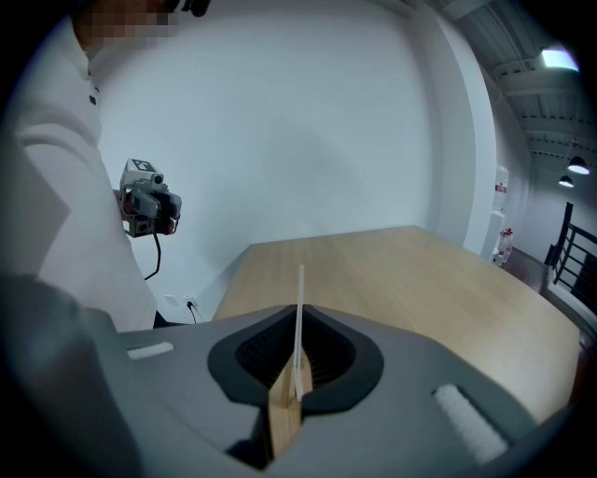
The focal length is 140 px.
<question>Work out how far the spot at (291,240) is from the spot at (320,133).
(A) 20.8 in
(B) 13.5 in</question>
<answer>A</answer>
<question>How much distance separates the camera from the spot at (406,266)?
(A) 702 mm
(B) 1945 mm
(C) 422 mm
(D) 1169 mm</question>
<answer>C</answer>
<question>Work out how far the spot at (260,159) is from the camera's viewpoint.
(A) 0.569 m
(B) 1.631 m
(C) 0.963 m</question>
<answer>A</answer>
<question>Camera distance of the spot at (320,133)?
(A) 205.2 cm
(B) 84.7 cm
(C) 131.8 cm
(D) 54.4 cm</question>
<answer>D</answer>
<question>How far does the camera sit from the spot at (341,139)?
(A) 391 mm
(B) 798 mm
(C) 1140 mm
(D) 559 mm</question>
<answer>D</answer>
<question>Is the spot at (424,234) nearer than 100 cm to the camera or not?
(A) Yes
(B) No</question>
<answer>A</answer>
